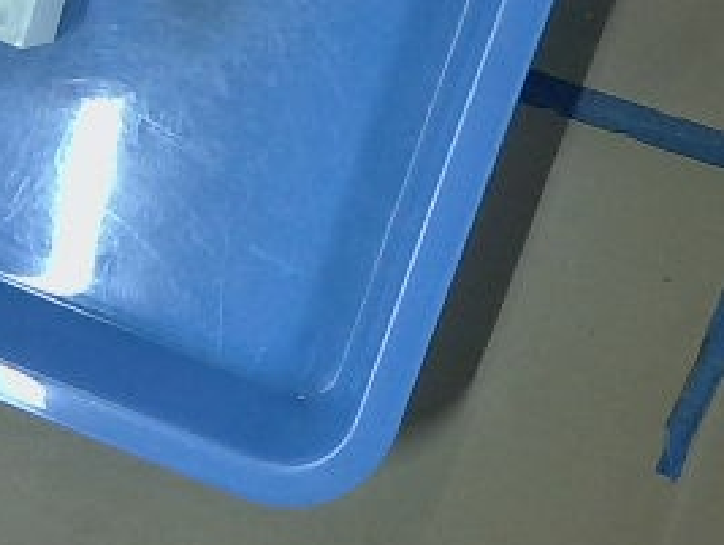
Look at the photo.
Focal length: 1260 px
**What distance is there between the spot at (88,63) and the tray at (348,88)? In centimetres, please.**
~8.1 cm

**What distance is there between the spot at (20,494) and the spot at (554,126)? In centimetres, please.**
~21.9 cm

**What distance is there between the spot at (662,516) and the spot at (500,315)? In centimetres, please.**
~8.1 cm

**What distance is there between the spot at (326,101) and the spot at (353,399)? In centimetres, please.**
~8.8 cm

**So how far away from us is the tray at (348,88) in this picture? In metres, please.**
~0.374 m

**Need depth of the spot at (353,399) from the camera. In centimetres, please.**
~37.4 cm

